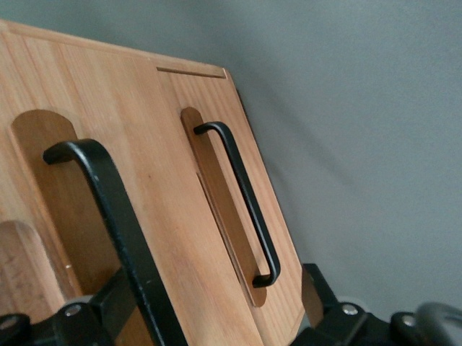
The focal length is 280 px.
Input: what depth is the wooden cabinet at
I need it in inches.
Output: 5.2
